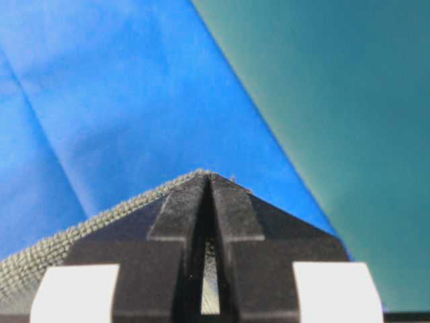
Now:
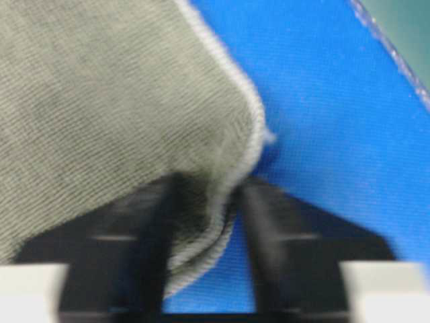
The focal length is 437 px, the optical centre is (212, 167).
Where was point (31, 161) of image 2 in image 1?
out of view
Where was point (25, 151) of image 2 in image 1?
out of view
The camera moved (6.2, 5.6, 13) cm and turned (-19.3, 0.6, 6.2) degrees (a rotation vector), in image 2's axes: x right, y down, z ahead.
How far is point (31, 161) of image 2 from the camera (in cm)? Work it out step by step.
Match in image 1: out of view, so can't triangulate
Depth ~ 17.2 cm
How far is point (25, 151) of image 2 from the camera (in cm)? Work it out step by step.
Match in image 1: out of view, so can't triangulate
Depth ~ 17.3 cm
